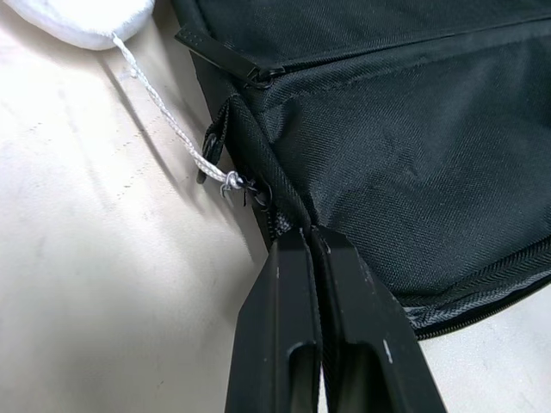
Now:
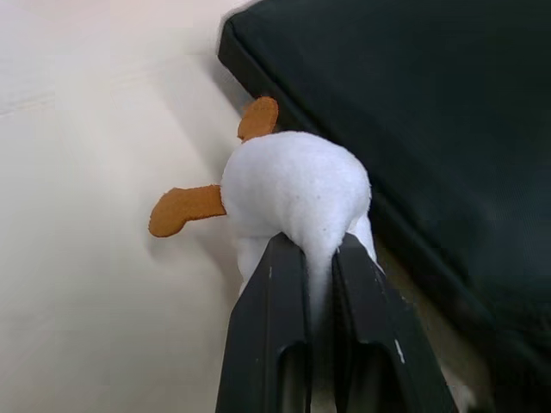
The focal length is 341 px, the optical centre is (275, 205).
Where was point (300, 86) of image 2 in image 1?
out of view
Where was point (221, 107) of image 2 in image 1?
out of view
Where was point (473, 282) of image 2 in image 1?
moved
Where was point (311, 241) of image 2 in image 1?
moved
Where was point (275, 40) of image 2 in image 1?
out of view
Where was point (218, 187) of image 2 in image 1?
out of view
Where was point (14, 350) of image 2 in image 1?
out of view
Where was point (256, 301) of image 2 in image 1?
on the gripper
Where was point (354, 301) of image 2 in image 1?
on the gripper
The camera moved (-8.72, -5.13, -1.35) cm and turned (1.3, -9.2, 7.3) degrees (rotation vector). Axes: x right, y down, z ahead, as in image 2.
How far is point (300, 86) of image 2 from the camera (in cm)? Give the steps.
Same point in image 1: out of view, so can't triangulate
Estimated depth: about 15.0 cm
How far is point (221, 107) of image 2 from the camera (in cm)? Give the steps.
Same point in image 1: out of view, so can't triangulate
Estimated depth: about 17.8 cm
